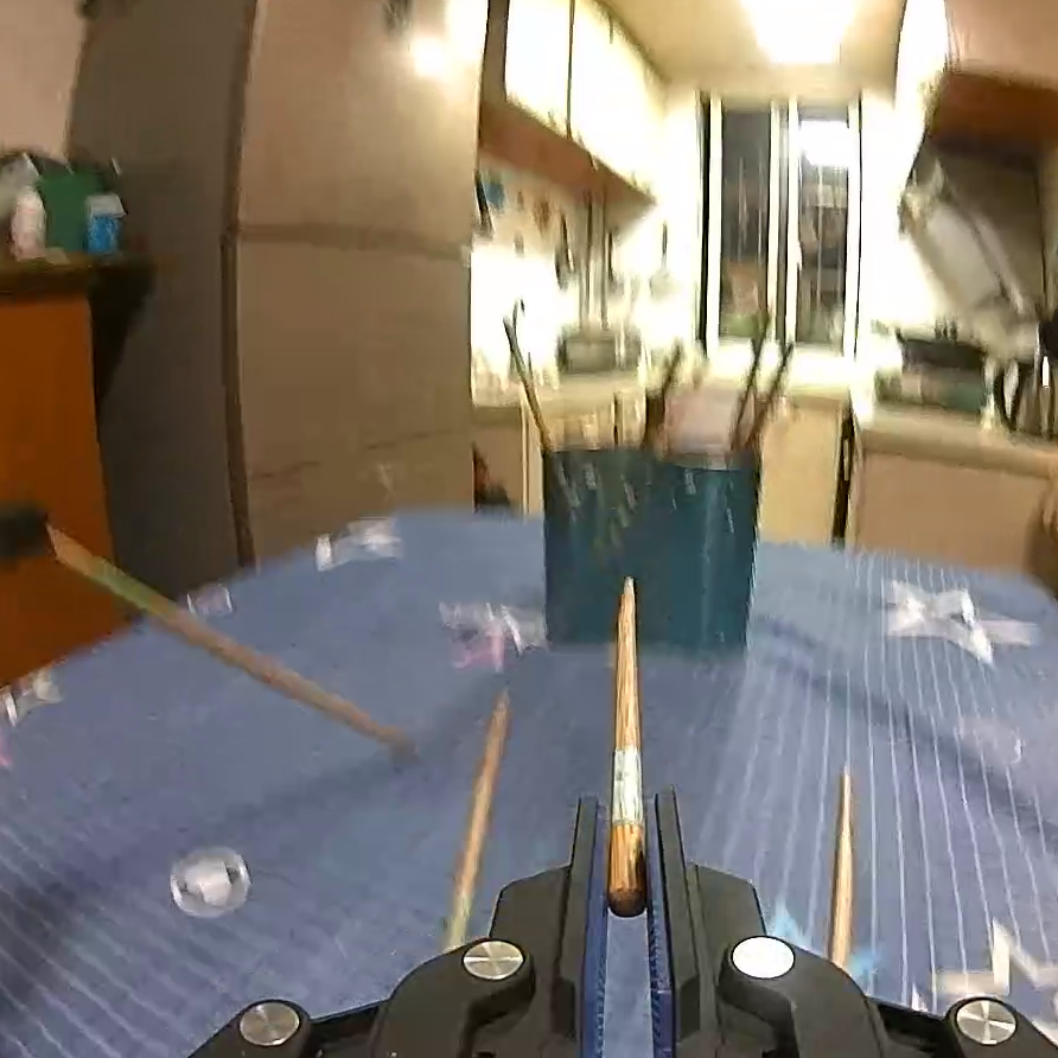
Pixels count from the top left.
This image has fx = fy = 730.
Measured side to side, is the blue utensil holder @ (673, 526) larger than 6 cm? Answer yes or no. yes
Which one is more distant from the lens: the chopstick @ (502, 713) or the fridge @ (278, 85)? The fridge is farther.
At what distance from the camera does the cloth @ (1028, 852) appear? It's 29.4 cm away.
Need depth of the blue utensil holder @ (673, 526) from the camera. I'd say 46.9 cm.
